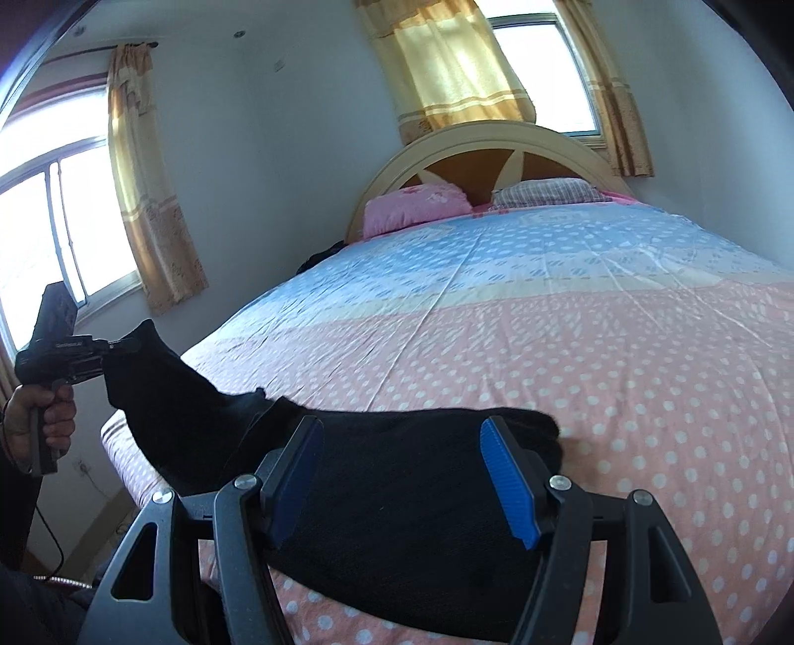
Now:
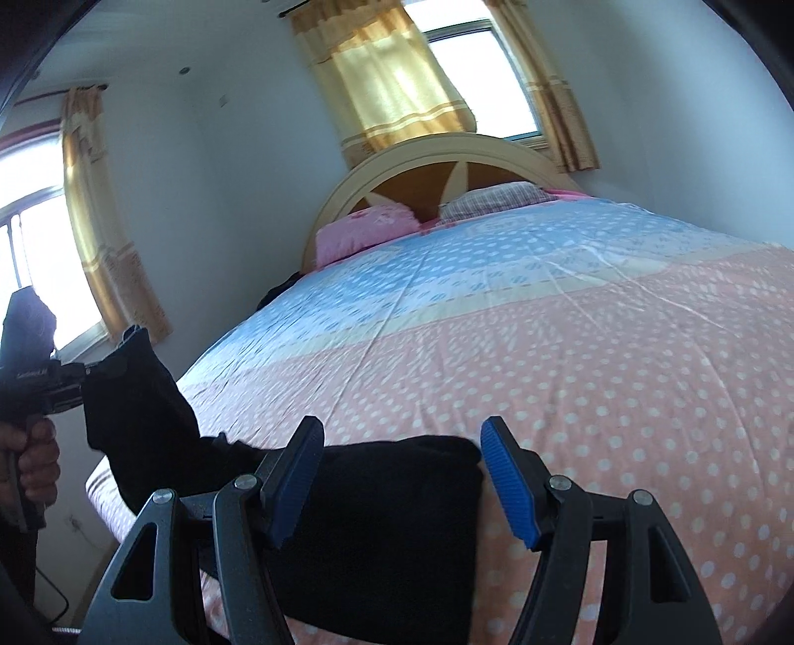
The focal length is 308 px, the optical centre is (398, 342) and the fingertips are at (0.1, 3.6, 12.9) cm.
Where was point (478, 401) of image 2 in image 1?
[548, 381]
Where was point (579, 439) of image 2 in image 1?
[649, 430]
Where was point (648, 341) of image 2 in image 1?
[707, 347]
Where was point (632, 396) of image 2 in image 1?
[695, 396]
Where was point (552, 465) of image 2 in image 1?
[624, 453]
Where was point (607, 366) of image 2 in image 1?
[671, 364]
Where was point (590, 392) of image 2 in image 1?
[657, 387]
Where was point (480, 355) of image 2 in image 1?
[546, 338]
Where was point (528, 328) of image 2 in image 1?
[592, 318]
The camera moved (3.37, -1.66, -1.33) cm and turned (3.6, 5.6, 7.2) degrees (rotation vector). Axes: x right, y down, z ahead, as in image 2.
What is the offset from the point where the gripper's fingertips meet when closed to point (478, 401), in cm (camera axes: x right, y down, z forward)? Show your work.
Same point in image 1: (548, 381)
Lens distortion: too large to triangulate
Depth ≈ 24.0 cm
Right of the camera ≈ 6.5 cm
Down from the camera ≈ 4.8 cm
Offset = (right, down, depth) - fingertips = (6.5, 4.8, 24.0) - (0.1, 3.6, 12.9) = (6.4, 1.2, 11.1) cm
If I closed now, would that point be between the fingertips? no
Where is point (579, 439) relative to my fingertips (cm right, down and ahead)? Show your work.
Same point in image 1: (649, 430)
Lens distortion: too large to triangulate
Depth ≈ 16.4 cm
Right of the camera ≈ 11.6 cm
Down from the camera ≈ 6.2 cm
Offset = (right, down, depth) - fingertips = (11.6, 6.2, 16.4) - (0.1, 3.6, 12.9) = (11.5, 2.6, 3.5) cm
If I closed now, would that point be between the fingertips? no
